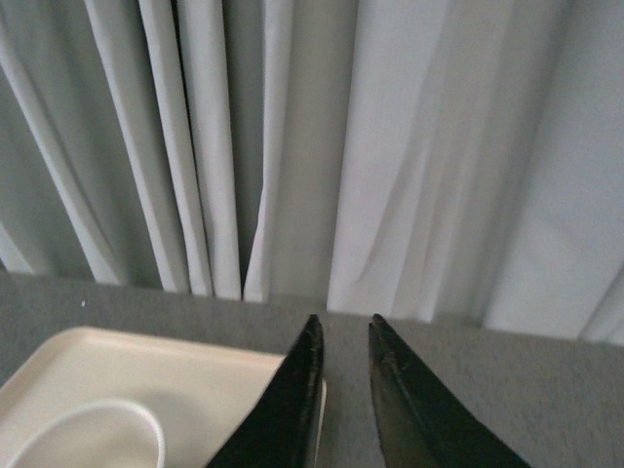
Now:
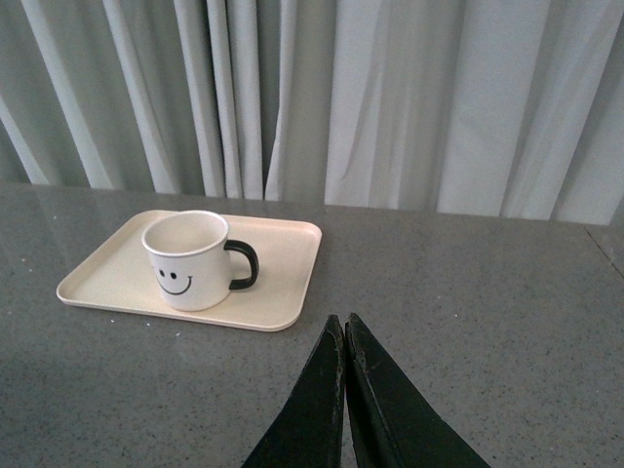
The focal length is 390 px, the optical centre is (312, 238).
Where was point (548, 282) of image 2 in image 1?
out of view
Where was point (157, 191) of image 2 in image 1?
[96, 280]
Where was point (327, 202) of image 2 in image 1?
[331, 308]
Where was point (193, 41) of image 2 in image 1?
[128, 89]
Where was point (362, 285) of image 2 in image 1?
out of view
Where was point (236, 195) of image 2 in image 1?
[204, 292]
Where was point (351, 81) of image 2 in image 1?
[376, 159]
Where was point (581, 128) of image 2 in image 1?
out of view
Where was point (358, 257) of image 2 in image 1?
hidden
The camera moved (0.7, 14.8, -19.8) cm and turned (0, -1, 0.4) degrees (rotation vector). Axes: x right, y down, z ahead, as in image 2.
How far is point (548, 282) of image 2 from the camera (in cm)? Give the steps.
In image 1: out of view, so can't triangulate
Depth ≈ 49.8 cm
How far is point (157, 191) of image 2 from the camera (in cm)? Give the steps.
In image 1: (96, 280)
Lens distortion: small
Corrected for the turn = (96, 280) rotated by (0, 1, -0.4) degrees = (105, 281)
Shift in y = 281 − 191 = 90 px
Pixels from centre = 281 − 238 = 43 px
Depth = (focal length × move down − pixels from centre × move ahead) / shift = (390 × 14.8 − 43 × (-19.8)) / 90 = (5772 − (-851.4)) / 90 = 6623.4 / 90 = 73.6 cm
